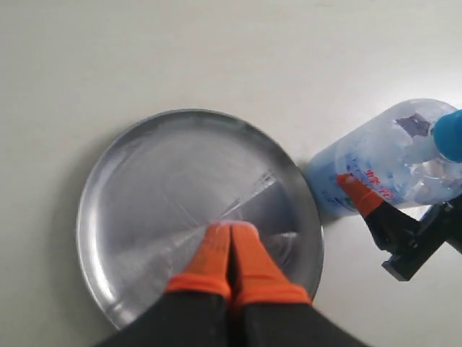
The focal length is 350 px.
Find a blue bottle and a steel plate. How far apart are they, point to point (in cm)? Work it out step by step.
Blue bottle: at (405, 153), depth ~ 27.5 cm
Steel plate: at (186, 169), depth ~ 39.1 cm
Gap across the image ~ 18.3 cm
Depth gap = 39.1 - 27.5 = 11.6 cm
Distance = sqrt(gap across the image**2 + depth gap**2) = sqrt(18.3**2 + 11.6**2) = 21.7 cm
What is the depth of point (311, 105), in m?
0.497
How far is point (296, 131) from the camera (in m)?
0.470
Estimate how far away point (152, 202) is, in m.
0.364
